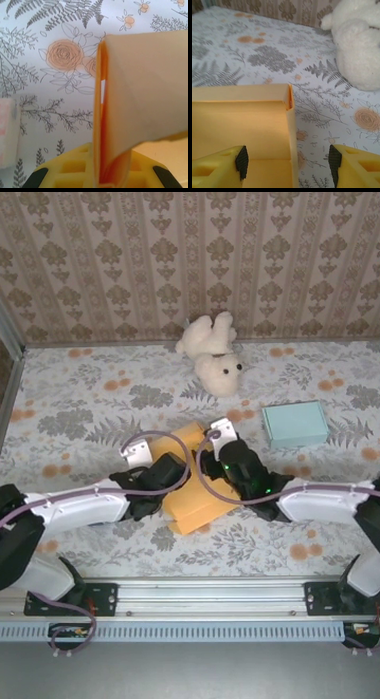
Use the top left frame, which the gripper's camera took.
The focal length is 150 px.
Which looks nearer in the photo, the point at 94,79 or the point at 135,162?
the point at 135,162

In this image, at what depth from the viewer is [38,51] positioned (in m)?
0.169

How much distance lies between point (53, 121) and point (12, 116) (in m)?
0.037

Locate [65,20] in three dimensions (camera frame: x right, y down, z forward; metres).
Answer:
(-0.035, -0.089, 0.186)

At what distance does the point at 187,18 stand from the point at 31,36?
214 millimetres

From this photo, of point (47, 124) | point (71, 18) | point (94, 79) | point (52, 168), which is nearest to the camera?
point (52, 168)

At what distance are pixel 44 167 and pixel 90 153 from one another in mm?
22

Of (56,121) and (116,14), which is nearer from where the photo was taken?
(56,121)

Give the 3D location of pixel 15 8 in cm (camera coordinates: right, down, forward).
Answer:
(-9.3, -10.2, 18.2)

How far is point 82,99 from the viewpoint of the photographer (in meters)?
0.159

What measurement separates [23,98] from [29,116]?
20 millimetres

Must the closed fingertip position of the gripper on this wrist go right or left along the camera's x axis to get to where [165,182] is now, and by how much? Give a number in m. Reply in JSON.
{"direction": "right", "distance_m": 0.021}

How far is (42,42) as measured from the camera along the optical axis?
0.173 m

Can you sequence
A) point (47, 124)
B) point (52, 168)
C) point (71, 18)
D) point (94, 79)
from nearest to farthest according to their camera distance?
1. point (52, 168)
2. point (47, 124)
3. point (94, 79)
4. point (71, 18)

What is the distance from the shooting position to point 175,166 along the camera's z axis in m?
0.124

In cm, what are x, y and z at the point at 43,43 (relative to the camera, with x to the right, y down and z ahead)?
(-5.7, -5.7, 17.3)

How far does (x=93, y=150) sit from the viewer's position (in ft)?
0.250

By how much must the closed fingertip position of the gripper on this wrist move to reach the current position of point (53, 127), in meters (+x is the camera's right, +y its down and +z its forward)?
(-0.042, -0.003, 0.053)

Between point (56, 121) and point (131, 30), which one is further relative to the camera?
point (131, 30)

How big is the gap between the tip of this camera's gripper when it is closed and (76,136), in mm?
58

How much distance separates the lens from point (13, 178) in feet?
0.427

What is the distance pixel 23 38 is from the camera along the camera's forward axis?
0.172 m

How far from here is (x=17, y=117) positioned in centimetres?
13.6

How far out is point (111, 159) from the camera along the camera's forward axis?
6.7 cm

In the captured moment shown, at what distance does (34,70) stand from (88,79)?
57 millimetres

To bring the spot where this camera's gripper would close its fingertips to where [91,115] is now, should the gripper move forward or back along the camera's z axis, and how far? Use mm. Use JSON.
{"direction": "forward", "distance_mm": 61}
